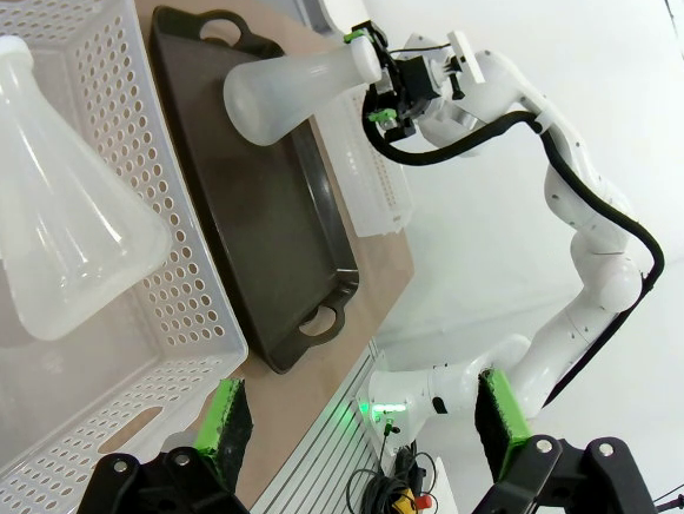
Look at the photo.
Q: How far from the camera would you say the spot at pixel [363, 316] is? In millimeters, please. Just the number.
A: 702
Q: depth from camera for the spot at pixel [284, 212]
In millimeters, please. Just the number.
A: 533
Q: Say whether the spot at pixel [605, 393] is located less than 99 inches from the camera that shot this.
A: Yep
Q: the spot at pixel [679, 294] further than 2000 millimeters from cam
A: Nope
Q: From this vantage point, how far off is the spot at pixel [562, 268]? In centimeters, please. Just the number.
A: 170.7
